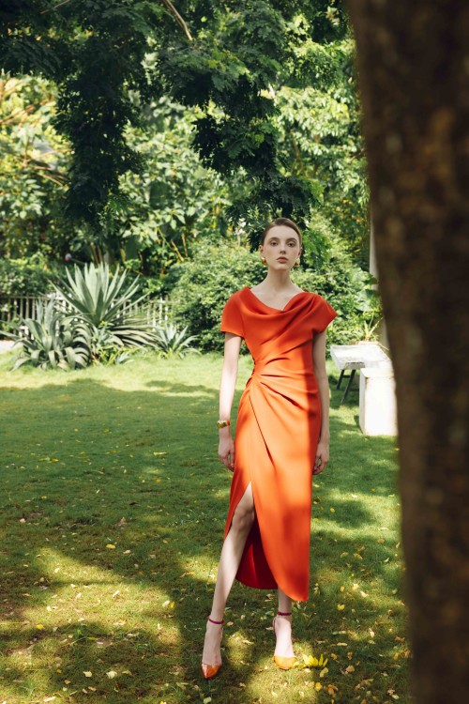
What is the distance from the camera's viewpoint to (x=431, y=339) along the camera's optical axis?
81cm

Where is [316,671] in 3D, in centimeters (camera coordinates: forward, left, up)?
(367, -39, -153)

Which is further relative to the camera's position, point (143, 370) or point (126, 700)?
point (143, 370)

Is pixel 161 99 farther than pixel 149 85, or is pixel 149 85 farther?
pixel 161 99

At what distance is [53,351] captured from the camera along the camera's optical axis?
15.2 m

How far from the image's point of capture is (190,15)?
26.4 feet

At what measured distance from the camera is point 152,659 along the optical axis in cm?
376

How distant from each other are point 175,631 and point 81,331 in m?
12.0

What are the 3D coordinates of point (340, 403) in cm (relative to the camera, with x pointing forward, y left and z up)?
(1155, -160, -77)

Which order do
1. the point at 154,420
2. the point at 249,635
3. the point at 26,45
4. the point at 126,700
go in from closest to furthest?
the point at 126,700, the point at 249,635, the point at 26,45, the point at 154,420

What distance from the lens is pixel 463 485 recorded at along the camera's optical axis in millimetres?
801

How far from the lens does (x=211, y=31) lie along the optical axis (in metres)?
7.91

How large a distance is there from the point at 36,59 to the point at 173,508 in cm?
374

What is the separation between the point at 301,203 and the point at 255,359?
282cm

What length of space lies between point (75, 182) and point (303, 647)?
4810 mm

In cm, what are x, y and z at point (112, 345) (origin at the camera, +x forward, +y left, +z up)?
(1598, 255, 13)

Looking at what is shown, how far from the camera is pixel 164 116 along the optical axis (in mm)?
22047

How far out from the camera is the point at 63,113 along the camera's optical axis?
7.54m

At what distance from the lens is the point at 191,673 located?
364 cm

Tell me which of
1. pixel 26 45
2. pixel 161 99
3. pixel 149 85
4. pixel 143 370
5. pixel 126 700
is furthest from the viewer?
pixel 161 99

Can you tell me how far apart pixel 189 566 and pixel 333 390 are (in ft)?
26.5

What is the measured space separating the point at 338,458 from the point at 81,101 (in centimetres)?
442
